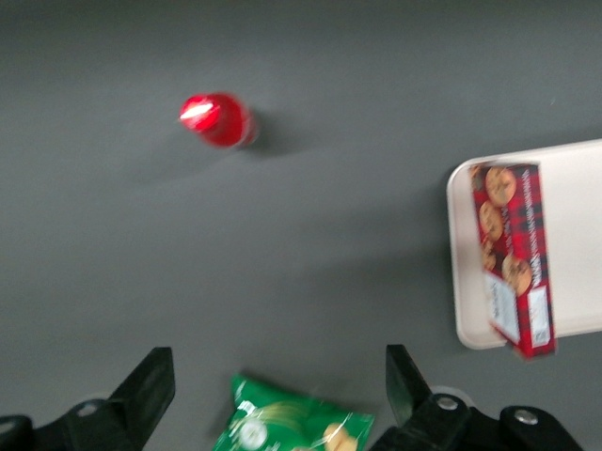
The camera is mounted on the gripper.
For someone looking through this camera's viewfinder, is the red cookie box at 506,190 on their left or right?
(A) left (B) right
B
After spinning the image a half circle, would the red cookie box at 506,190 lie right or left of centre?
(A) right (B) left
B
